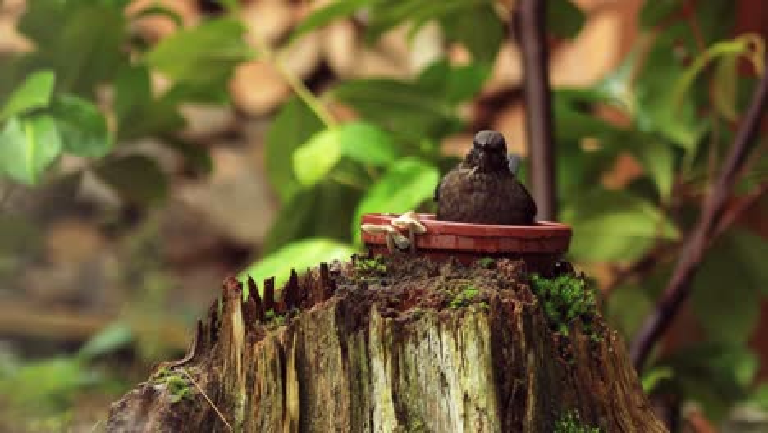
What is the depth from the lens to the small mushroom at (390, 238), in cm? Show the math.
Opposite edges: (365, 223), (404, 250)
Physical size across the view ≈ 4.2 cm
Apparent size = √((404 - 365)² + (250 - 223)²) = 47 px
Focal length ≈ 4620 px
Depth = focal length × physical size / apparent size = 4620 × 4.2 / 47 = 412.9 cm
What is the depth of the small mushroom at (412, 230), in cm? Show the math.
Opposite edges: (394, 241), (421, 221)
Physical size across the view ≈ 3.0 cm
Apparent size = √((421 - 394)² + (241 - 221)²) = 34 px
Depth = focal length × physical size / apparent size = 4620 × 3.0 / 34 = 407.6 cm
